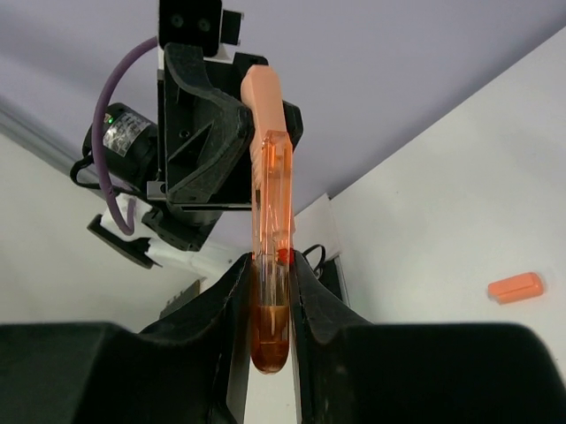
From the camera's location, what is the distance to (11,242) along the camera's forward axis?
85.0cm

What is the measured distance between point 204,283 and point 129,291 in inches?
10.09

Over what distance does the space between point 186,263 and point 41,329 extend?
1.564ft

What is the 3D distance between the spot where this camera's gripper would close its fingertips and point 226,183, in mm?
60

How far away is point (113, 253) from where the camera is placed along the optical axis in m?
0.88

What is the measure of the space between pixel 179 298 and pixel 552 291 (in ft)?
2.67

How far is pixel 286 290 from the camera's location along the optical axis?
0.12 meters

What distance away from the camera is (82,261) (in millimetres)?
902

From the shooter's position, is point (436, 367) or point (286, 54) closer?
point (436, 367)

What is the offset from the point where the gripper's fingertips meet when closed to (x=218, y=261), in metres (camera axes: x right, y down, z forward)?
(-0.086, 0.045, 0.336)

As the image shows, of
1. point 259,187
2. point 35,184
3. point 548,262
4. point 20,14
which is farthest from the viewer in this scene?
point 35,184

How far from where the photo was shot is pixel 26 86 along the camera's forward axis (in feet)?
1.97

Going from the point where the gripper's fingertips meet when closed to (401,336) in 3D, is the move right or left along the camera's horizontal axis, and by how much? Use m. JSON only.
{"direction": "right", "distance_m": 0.016}

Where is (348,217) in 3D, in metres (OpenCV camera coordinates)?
(0.115, 0.006, 0.638)

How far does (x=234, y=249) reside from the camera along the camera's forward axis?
1.655 feet

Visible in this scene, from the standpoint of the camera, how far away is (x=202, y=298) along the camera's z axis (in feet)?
0.31

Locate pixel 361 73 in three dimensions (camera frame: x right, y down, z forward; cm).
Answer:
(13.1, -24.2, 59.6)

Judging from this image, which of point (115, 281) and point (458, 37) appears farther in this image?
point (115, 281)

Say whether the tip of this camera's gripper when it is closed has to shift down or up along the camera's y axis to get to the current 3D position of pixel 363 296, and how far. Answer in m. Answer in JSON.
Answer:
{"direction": "down", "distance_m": 0.098}

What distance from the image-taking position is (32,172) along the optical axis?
2.385 feet

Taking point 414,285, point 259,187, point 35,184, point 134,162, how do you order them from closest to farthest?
point 259,187
point 134,162
point 414,285
point 35,184

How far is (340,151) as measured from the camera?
0.69 meters

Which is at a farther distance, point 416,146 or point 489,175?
point 416,146

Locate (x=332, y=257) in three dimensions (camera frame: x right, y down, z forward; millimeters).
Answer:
(83, 73, 599)

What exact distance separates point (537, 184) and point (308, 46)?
0.39m

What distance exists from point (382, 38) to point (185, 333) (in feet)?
2.00

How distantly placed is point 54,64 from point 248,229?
1.560 feet
